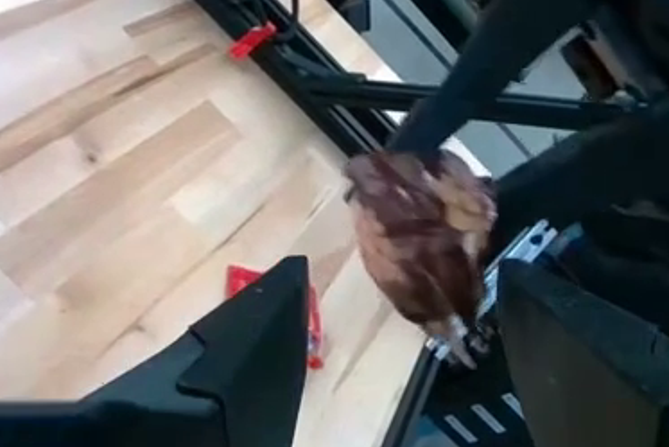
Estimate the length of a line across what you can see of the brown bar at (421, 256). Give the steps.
Actual size ≈ 3.5 cm
Edges: (421, 155), (421, 325)
Size in pixels = 325 - 155 = 170 px
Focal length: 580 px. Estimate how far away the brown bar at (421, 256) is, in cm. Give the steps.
Depth = focal length · actual size / size in pixels = 580 · 3.5 / 170 = 11.9 cm
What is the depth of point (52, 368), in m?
0.310
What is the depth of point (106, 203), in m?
0.380
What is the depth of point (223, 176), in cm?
45.4
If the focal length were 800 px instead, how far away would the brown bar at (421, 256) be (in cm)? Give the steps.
Depth = focal length · actual size / size in pixels = 800 · 3.5 / 170 = 16.5 cm
